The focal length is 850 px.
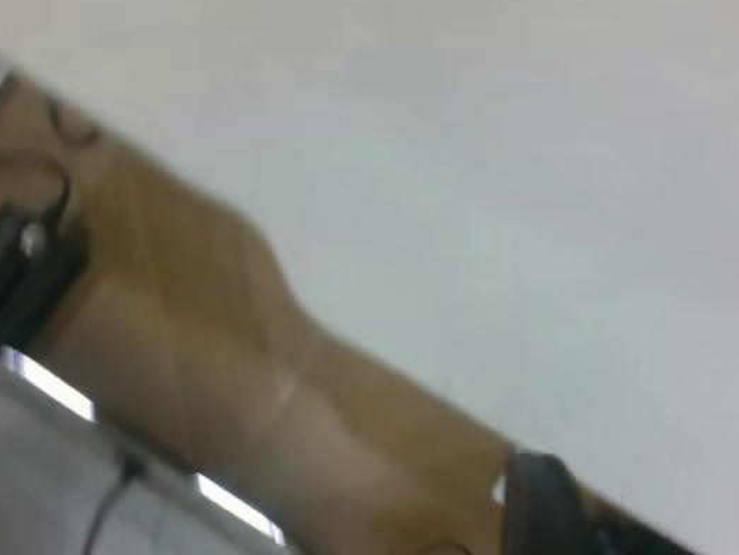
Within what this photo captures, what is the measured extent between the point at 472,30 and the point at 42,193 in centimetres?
89.4

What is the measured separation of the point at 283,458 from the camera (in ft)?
3.593

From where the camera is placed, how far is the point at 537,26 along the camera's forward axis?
41.9 cm

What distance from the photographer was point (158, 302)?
3.708 feet

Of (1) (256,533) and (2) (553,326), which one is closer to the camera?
(2) (553,326)

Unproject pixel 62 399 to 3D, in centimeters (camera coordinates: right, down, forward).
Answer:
(-25.8, 10.3, 71.5)

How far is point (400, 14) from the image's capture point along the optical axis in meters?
0.419

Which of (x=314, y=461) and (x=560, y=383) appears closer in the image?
(x=560, y=383)

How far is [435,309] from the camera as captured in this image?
0.393 metres

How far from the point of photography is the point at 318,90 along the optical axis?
411 millimetres

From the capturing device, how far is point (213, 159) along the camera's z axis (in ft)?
1.326

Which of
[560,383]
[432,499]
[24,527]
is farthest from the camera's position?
[432,499]

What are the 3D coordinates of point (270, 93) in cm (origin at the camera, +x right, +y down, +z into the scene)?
(-4.7, -8.8, 41.1)

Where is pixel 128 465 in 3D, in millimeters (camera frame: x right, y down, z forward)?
(-194, 152, 683)

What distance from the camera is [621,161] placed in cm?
40.8

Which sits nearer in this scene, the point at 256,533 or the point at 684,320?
the point at 684,320

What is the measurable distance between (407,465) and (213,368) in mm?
283

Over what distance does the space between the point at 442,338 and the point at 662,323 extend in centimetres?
9.9

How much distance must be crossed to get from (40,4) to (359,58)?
15.6 centimetres

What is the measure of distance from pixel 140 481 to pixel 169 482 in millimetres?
25

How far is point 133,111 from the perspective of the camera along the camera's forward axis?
16.04 inches

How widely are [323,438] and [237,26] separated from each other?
0.760m

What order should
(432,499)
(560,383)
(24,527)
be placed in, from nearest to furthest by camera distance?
(560,383)
(24,527)
(432,499)
